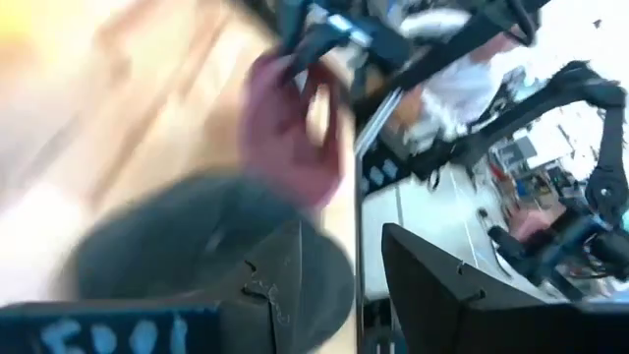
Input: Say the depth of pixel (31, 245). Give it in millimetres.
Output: I'd say 198 mm.
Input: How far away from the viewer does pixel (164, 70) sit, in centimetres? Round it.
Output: About 34 cm.
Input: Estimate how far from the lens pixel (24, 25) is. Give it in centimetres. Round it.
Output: Depth: 25 cm.
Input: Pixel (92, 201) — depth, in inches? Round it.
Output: The depth is 9 in.
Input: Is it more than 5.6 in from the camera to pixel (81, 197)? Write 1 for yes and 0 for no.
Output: 1
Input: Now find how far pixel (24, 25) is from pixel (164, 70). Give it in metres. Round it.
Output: 0.11 m or so.
